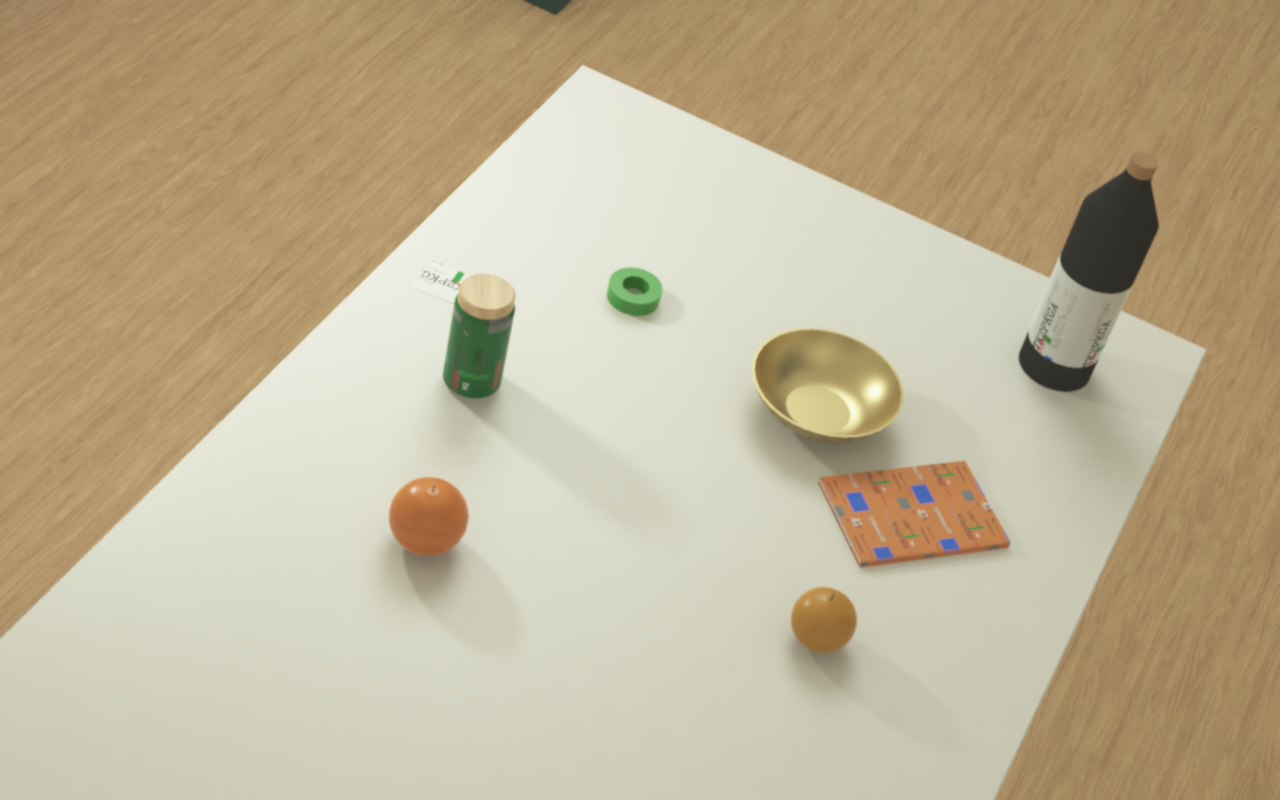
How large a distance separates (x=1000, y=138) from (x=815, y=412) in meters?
2.161

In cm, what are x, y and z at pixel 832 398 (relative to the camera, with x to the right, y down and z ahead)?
(21.7, -0.2, 240.1)

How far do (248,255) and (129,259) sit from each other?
0.666ft

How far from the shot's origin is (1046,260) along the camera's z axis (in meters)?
4.131

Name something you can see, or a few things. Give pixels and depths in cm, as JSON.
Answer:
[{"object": "book", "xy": [913, 513], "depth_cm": 228.7}, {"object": "bowl", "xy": [826, 385], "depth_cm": 241.4}]

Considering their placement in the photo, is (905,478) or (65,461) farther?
(65,461)

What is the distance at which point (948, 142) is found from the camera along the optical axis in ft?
14.277

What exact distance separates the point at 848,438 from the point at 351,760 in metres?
0.671

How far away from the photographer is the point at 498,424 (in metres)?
2.281

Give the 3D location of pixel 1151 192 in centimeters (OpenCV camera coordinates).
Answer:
(55.8, -22.6, 232.5)

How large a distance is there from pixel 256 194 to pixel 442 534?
1.892 meters

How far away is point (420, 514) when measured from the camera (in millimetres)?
2082

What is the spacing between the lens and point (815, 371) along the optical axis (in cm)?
241.9

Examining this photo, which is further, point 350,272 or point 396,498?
point 350,272

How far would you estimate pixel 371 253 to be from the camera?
3.786m

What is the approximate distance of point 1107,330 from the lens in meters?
2.433

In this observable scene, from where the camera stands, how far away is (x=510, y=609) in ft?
6.896

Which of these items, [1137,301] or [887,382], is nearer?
[887,382]
